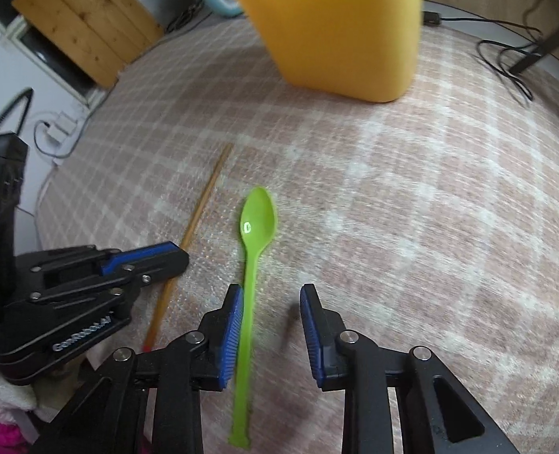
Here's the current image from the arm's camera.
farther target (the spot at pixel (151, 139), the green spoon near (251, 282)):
The spot at pixel (151, 139).
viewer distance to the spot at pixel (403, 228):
0.13 meters.
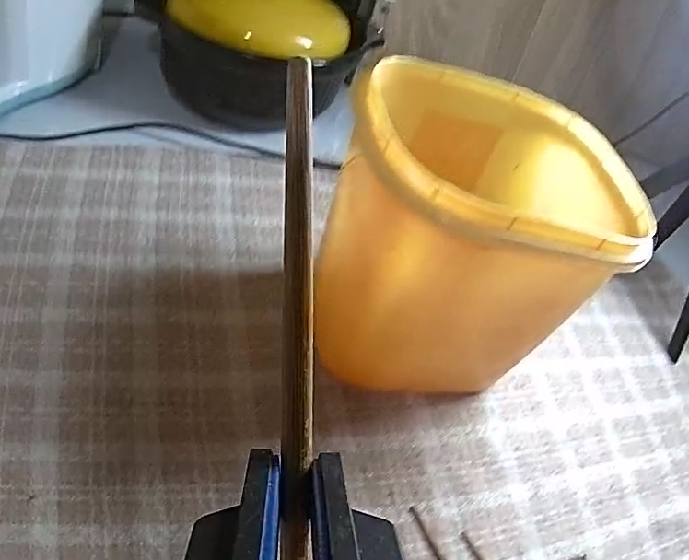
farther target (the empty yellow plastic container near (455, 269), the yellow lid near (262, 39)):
The yellow lid.
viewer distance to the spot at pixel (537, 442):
0.31 meters.
